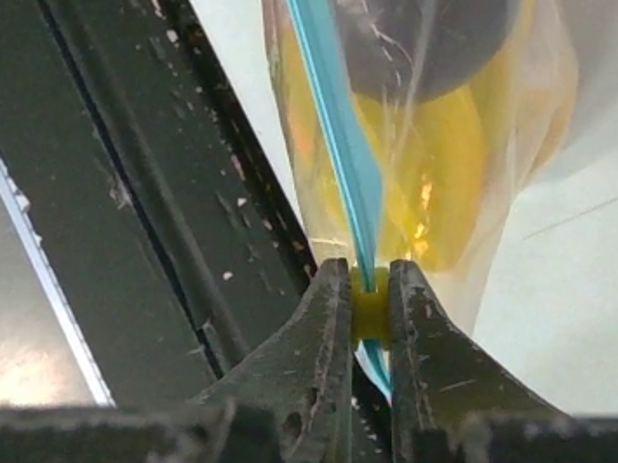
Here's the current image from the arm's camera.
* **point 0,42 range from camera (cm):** 42.0
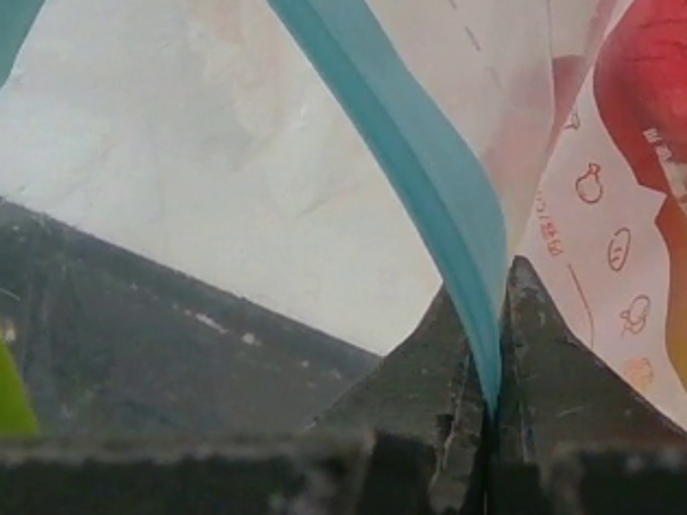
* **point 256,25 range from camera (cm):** 41.9
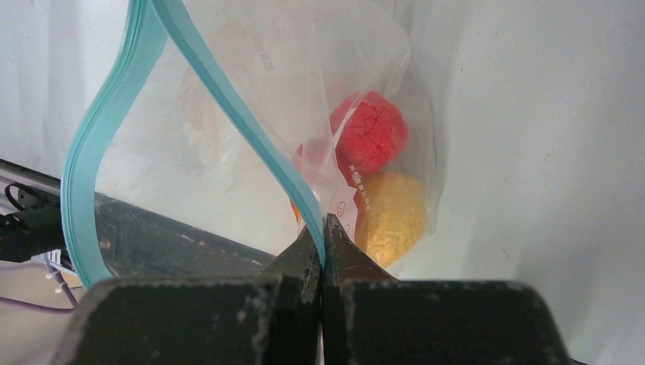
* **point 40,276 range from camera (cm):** 51.6
